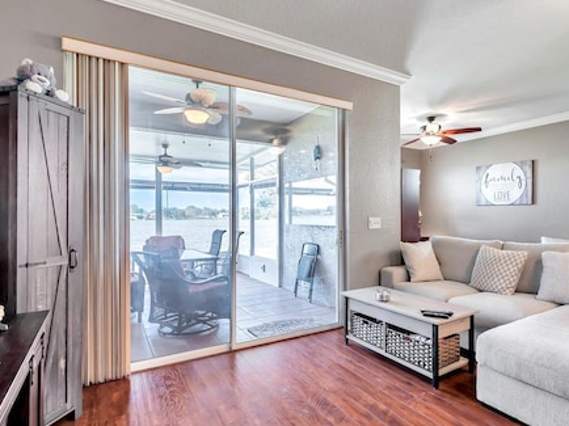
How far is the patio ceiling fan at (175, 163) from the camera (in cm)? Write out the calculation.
Endpoints: (162, 143), (201, 167)
Real size ≈ 38.0 cm
Size in the image = √((201 − 162)² + (167 − 143)²) = 46 px
Focal length ≈ 340 px
Distance = focal length × real size / size in the image = 340 × 38.0 / 46 = 280.9 cm
